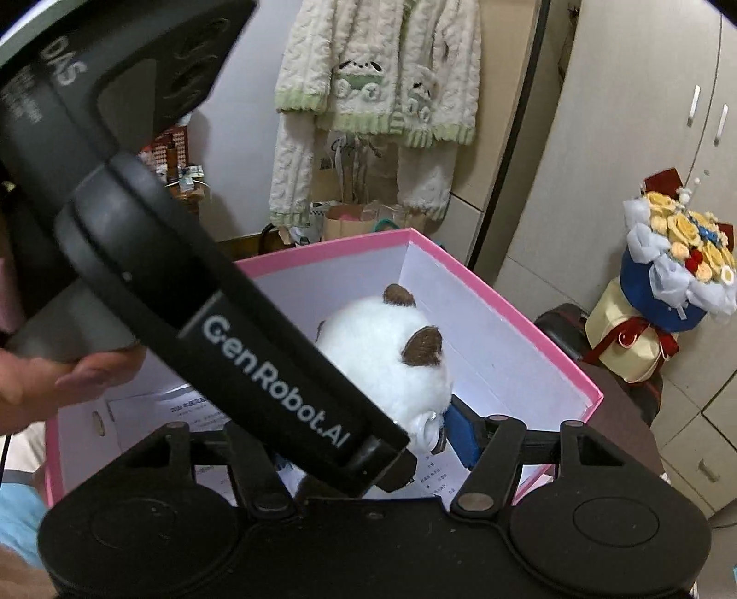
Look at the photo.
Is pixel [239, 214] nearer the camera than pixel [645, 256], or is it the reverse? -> Pixel [645, 256].
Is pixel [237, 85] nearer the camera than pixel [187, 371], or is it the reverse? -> Pixel [187, 371].
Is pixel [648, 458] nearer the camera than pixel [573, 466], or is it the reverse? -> Pixel [573, 466].
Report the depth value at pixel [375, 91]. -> 68.7 cm.
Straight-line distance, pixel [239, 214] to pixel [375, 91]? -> 93.2 cm.
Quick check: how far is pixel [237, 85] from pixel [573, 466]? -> 144.6 cm.
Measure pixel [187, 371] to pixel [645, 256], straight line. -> 56.4 cm.
